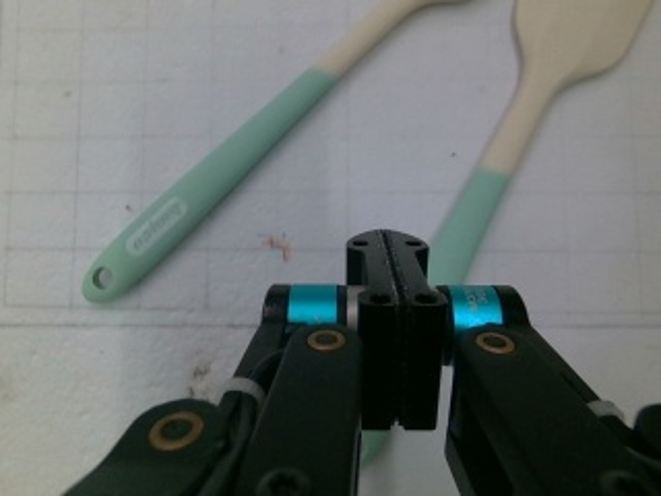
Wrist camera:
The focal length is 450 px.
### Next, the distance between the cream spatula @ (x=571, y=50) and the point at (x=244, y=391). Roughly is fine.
154 mm

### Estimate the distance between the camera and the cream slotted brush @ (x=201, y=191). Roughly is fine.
151 mm

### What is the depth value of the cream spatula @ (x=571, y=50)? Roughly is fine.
149 mm

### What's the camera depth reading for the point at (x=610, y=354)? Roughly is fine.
143 mm

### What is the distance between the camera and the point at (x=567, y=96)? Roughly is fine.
149 mm

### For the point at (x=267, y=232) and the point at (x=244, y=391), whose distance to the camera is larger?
the point at (x=267, y=232)

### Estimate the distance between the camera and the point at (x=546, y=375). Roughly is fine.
61 mm

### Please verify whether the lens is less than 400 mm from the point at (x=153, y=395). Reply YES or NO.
YES

